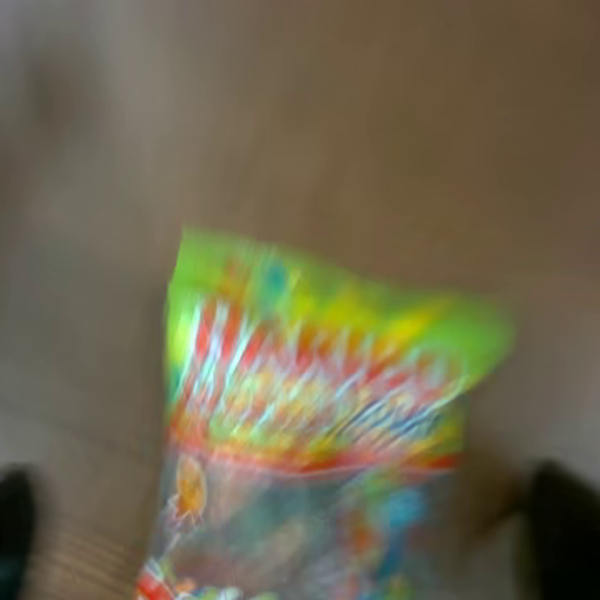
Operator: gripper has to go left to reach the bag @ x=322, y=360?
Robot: No
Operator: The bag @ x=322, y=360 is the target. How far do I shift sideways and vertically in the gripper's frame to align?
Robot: 0.016m to the right, 0.047m down
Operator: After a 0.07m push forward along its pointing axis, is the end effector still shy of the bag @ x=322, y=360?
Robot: Yes
